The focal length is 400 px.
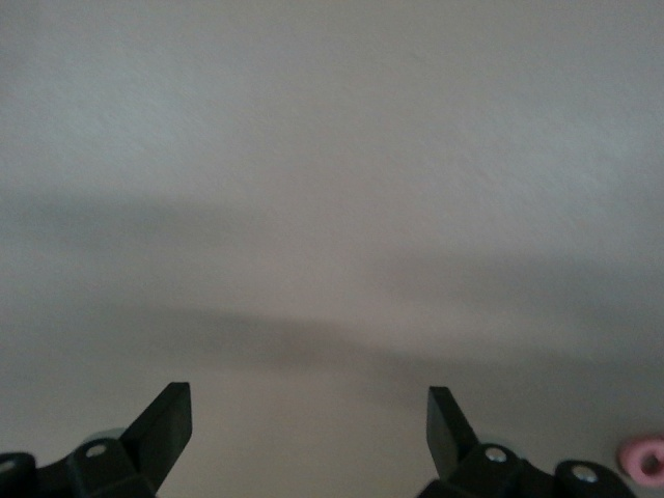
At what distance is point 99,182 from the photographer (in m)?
0.252

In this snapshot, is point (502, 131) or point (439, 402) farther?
point (502, 131)

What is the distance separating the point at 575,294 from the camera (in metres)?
0.254

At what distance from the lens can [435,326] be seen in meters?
0.260

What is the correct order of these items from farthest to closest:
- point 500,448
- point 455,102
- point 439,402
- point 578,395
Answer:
1. point 578,395
2. point 455,102
3. point 439,402
4. point 500,448

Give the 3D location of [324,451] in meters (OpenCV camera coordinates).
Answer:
(-0.008, 0.137, 0.276)

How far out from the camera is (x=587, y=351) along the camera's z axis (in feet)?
0.851

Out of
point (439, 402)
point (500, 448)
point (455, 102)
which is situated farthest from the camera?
point (455, 102)

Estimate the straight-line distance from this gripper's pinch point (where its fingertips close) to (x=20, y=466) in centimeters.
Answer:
9.4

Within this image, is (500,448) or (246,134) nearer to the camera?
(500,448)

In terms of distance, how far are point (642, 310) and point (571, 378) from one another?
62mm

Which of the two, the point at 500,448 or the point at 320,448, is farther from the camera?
the point at 320,448

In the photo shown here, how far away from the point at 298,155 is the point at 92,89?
0.432 feet

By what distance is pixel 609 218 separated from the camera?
0.808 feet

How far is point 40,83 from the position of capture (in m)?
0.244

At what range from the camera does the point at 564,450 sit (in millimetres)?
271

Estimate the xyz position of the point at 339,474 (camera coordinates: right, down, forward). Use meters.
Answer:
(0.003, 0.154, 0.278)

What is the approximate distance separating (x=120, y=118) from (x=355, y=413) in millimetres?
241

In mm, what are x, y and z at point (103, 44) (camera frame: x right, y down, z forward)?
(-139, -126, 239)

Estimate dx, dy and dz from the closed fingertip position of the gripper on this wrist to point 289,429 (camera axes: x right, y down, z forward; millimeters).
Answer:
(-21, 58, 109)

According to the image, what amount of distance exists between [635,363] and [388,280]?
0.171 meters

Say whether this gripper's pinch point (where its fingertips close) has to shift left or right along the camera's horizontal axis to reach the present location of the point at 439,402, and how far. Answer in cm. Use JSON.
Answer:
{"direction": "right", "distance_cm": 4.5}

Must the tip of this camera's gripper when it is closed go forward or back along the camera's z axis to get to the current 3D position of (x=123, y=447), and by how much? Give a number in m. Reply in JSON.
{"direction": "back", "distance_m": 0.050}

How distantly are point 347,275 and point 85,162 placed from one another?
17.9cm

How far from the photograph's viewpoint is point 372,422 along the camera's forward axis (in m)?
0.271

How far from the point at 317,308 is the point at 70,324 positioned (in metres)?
0.167

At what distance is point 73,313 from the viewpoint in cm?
26.6
